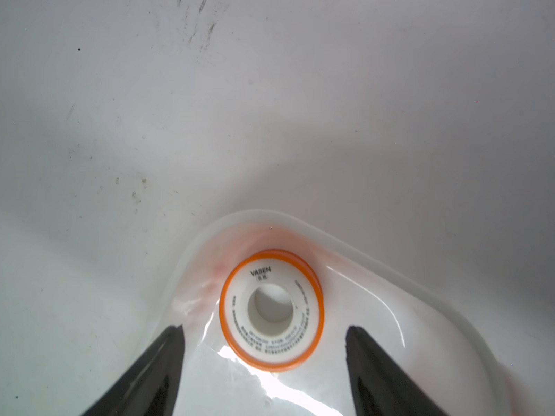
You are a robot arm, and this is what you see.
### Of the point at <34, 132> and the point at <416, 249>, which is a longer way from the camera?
The point at <34, 132>.

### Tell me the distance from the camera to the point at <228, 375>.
0.173 meters.

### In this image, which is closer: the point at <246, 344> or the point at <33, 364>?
The point at <246, 344>.

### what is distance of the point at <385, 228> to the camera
0.173 meters.

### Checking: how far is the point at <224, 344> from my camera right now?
0.175 meters.

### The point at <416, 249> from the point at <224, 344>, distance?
0.153 meters.

